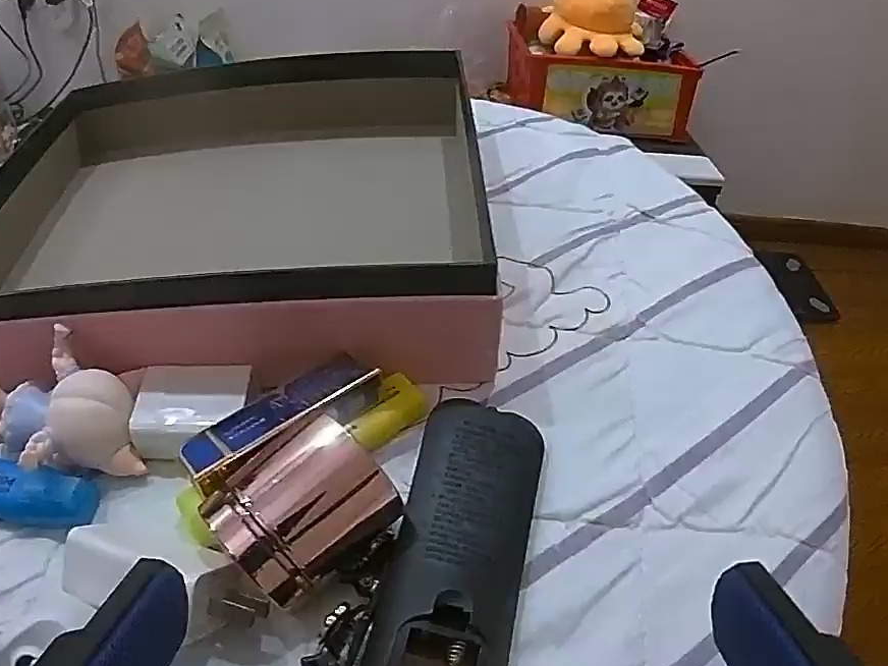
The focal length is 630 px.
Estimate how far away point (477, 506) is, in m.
0.21
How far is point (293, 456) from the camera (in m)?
0.19
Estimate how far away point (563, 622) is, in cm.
19.3
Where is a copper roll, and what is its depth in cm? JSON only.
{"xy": [307, 499], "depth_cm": 18.1}
